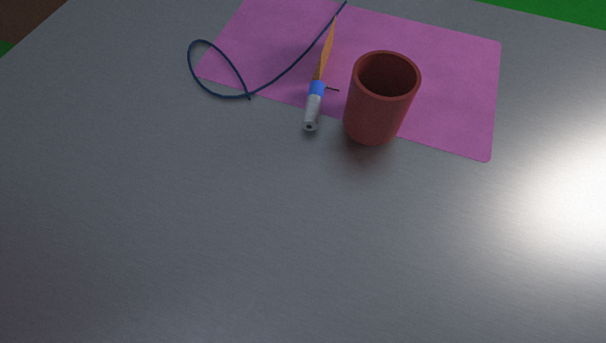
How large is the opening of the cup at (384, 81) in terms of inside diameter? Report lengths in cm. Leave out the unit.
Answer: 6.5
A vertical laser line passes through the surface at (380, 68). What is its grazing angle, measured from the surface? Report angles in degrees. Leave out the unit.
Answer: 0
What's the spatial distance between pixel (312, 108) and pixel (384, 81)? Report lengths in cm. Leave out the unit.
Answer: 9.5
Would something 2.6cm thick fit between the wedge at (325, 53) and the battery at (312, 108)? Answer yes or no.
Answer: No
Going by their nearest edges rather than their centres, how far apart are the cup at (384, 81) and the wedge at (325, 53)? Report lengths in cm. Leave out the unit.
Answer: 5.8
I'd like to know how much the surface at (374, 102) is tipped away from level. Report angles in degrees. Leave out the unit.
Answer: 90
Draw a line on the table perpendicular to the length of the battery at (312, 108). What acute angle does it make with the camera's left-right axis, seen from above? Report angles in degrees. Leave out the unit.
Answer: 8
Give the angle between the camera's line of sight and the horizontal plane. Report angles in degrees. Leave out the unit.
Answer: 62
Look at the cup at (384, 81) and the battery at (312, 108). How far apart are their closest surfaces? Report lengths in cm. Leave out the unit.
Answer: 3.0
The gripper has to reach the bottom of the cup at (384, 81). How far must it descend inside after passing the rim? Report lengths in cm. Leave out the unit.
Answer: 7.8
